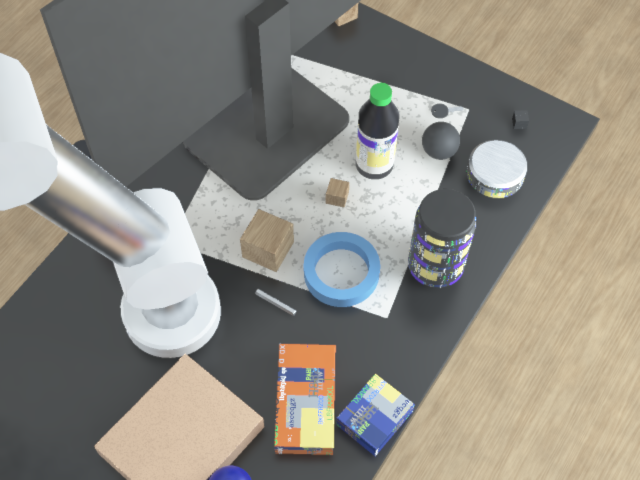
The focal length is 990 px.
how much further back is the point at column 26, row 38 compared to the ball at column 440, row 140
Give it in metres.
1.17 meters

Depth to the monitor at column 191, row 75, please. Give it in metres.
1.26 meters

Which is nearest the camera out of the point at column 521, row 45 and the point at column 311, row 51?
the point at column 311, row 51

